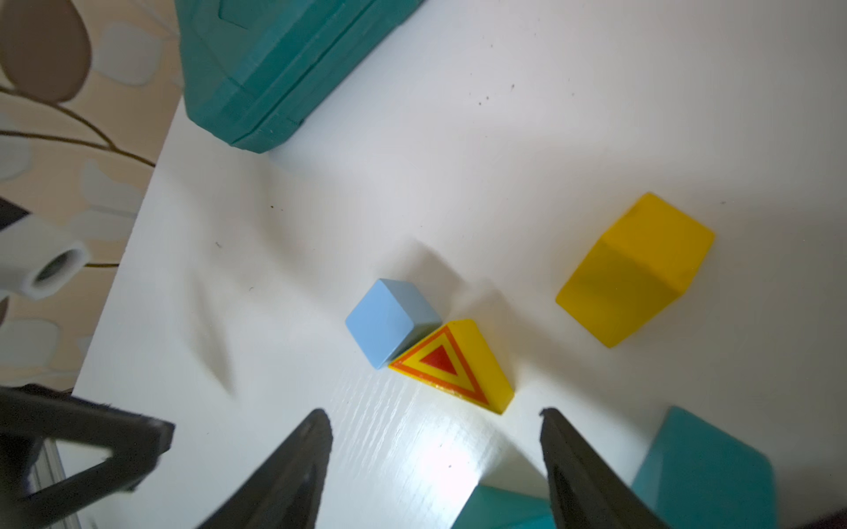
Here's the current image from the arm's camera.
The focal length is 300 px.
teleop check: sideways distance from claw to the plain yellow block at (636, 270), in millimetres? Right: 69 mm
whats the distance to the pale blue cube at (389, 320) from the gripper fingers
(Unit: millimetres) 53 mm
How much higher or lower than the tool line is the plain yellow block at (636, 270), as seen by the wrist camera, in millimetres? Up: 40 mm
Tell me the distance between the camera and the plain yellow block at (636, 270). (Unit: millimetres) 100 mm
